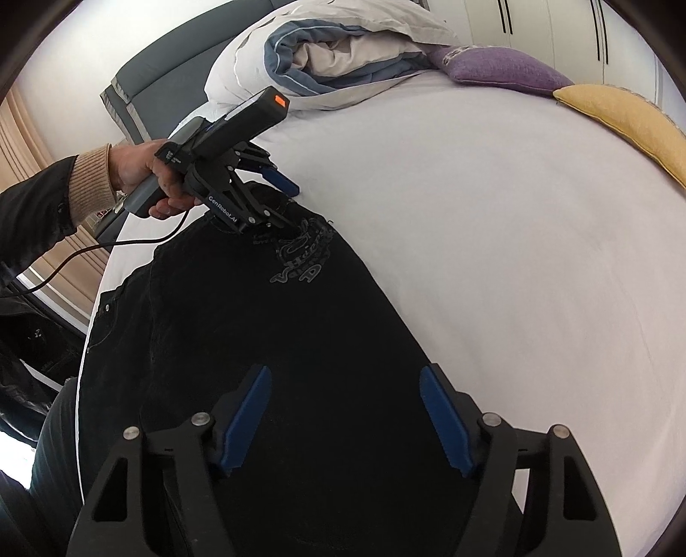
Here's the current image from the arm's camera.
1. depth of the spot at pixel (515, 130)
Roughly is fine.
Close to 0.29 m.
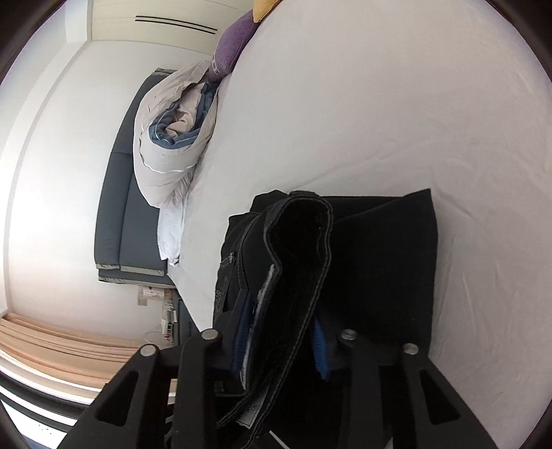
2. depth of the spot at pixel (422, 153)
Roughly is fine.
Close to 0.11 m.
